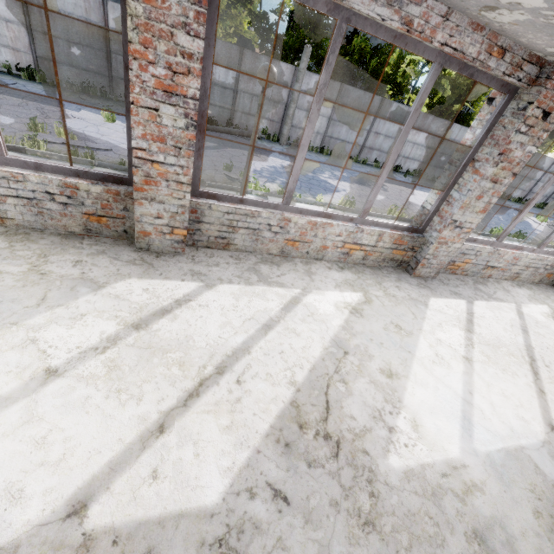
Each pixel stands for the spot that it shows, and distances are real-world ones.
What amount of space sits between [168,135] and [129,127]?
1.72 ft

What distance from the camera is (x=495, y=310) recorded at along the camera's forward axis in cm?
490

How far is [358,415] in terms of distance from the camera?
8.41ft

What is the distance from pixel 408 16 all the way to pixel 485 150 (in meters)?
2.18

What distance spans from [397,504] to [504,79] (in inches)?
186

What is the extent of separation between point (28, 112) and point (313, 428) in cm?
1322

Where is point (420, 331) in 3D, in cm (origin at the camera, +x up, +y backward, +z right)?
(-76, -381, 197)

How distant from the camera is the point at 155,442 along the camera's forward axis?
197 cm

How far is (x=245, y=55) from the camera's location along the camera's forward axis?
14.2m

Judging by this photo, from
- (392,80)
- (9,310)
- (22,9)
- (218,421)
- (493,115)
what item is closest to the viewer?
(218,421)

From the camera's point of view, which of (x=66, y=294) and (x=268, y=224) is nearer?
(x=66, y=294)

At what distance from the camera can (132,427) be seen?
2.00m

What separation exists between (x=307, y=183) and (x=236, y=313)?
32.2ft

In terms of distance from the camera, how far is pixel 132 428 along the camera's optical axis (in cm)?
200

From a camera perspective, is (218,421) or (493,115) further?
(493,115)

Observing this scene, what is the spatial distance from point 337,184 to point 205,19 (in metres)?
11.3

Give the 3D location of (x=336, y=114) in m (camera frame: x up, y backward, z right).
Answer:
(9.93, -16.95, 3.63)

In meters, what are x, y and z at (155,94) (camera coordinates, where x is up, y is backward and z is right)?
(1.69, -2.57, -1.13)

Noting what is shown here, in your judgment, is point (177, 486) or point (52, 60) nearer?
point (177, 486)

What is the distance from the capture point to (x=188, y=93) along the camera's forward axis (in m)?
2.62

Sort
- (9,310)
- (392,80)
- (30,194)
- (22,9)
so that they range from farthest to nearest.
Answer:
1. (392,80)
2. (22,9)
3. (30,194)
4. (9,310)

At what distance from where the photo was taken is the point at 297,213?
4.06 metres

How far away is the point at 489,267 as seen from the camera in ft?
18.7
